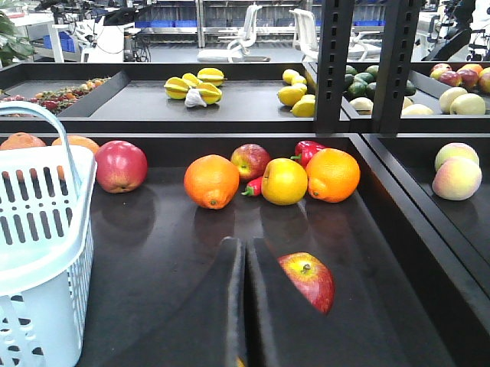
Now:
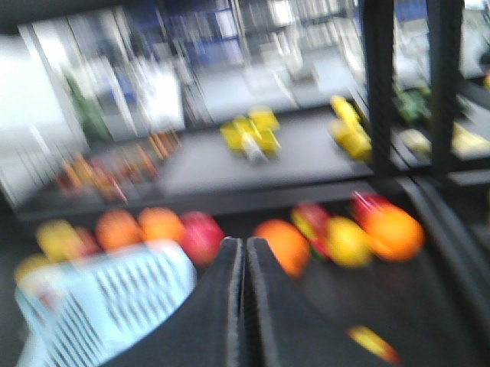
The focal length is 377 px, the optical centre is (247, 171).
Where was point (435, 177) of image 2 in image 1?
[379, 131]
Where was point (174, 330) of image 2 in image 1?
on the gripper
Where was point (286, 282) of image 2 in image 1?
on the gripper
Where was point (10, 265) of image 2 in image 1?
out of view
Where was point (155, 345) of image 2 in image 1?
on the gripper
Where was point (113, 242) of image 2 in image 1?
hidden
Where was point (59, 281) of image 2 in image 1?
out of view
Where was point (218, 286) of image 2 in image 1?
on the gripper
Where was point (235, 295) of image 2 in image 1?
on the gripper
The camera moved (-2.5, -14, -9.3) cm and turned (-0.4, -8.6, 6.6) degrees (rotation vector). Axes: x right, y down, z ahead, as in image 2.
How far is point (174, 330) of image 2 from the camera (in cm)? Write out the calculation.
Match in image 1: it moves with the camera, so can't triangulate
Estimated depth ≈ 6.8 cm
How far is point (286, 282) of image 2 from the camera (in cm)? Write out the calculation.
Match in image 1: it moves with the camera, so can't triangulate
Estimated depth ≈ 8.9 cm
